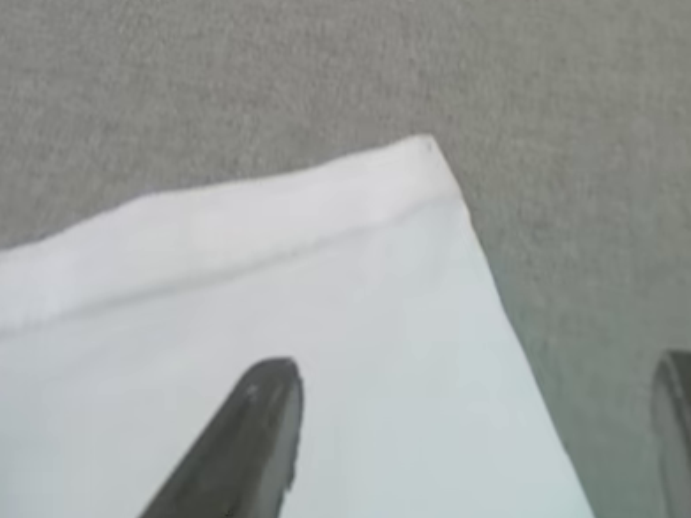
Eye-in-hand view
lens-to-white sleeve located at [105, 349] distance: 0.180 m
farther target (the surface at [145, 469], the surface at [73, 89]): the surface at [73, 89]
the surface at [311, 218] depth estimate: 0.189 m
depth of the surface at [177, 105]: 0.207 m
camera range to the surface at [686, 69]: 0.205 m
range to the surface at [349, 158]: 0.196 m
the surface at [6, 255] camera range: 0.192 m
